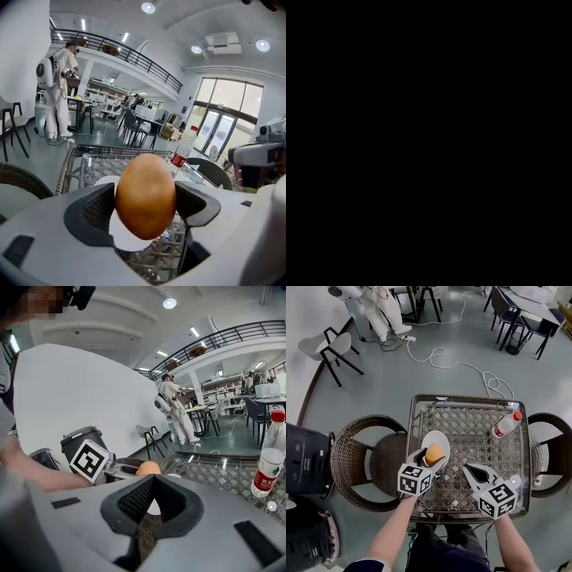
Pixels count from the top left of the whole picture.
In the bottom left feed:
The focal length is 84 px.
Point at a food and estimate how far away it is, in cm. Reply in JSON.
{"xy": [148, 468], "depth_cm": 19.9}
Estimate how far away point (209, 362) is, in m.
2.445
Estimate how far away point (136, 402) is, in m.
2.151
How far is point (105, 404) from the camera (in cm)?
156.4
